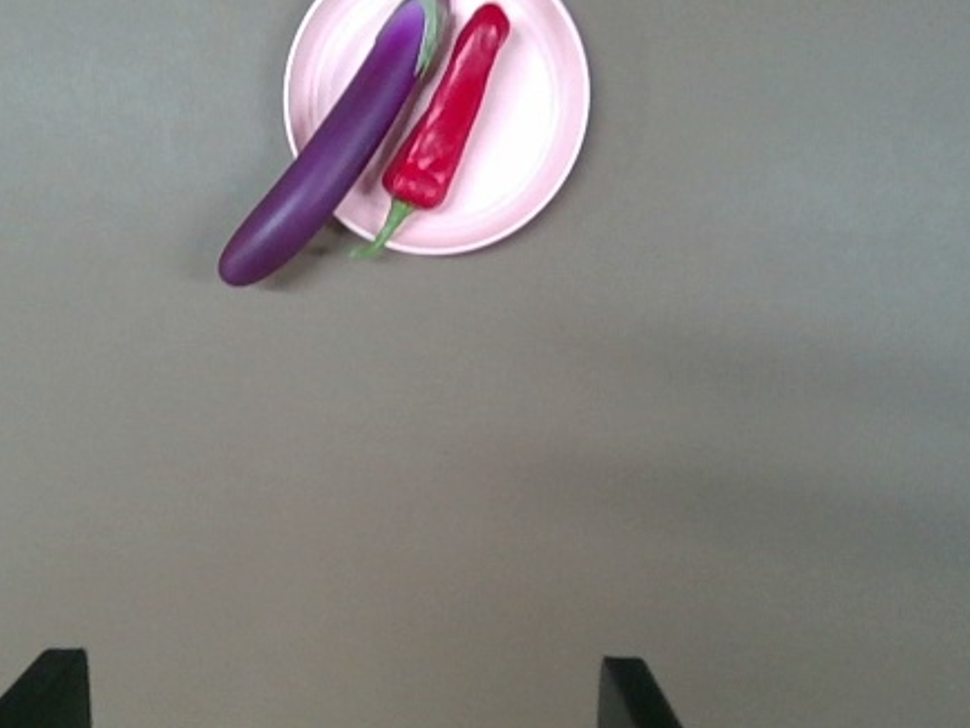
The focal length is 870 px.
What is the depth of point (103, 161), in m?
0.60
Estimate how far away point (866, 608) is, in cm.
64.0
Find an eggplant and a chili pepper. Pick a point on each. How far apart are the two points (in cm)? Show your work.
Eggplant: pixel (316, 182), depth ≈ 53.9 cm
Chili pepper: pixel (421, 170), depth ≈ 55.4 cm
Difference across the image ≈ 6.7 cm
Depth difference = 55.4 − 53.9 = 1.5 cm
Distance = √(difference across the image² + depth difference²) = √(6.7² + 1.5²) = 6.9 cm
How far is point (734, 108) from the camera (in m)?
0.58
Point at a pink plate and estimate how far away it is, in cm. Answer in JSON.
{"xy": [530, 130], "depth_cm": 58.0}
